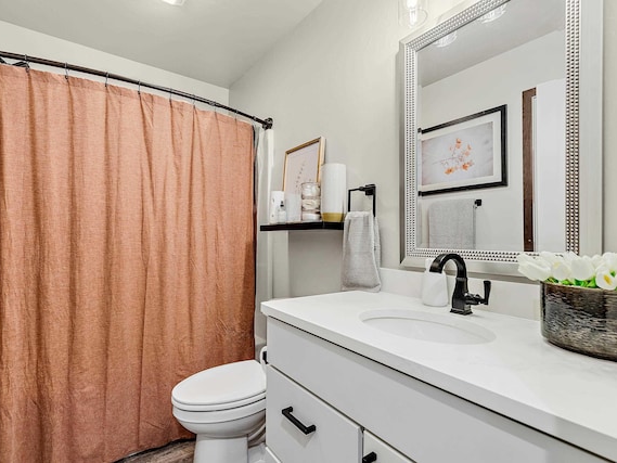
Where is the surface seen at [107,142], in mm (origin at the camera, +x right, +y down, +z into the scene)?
(-1014, -449, 1631)

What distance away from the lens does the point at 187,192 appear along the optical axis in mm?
1859

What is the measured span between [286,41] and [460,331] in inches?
74.9

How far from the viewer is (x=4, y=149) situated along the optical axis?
54.2 inches

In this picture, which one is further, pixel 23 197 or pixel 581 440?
pixel 23 197

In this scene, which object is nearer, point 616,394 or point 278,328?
point 616,394

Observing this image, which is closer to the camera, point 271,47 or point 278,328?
point 278,328

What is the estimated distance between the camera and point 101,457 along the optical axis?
158 cm

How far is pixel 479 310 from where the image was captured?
3.49 ft

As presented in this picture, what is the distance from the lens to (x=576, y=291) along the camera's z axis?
658mm

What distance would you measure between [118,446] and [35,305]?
82 cm

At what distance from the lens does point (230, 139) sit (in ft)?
6.66

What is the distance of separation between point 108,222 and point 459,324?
1.62 m

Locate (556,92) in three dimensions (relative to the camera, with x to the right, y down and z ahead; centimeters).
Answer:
(68, -38, 91)

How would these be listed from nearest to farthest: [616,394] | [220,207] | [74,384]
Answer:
1. [616,394]
2. [74,384]
3. [220,207]

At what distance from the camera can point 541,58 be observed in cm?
94

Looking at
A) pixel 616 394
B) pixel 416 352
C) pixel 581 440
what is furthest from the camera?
pixel 416 352

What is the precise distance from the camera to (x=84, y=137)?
1.56 metres

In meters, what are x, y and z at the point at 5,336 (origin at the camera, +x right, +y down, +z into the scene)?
(-1.29, 0.45, 1.36)

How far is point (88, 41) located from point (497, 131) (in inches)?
96.0

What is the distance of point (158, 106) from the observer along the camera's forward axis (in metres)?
1.77

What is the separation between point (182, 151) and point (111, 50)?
1034 millimetres

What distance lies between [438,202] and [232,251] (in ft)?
4.10
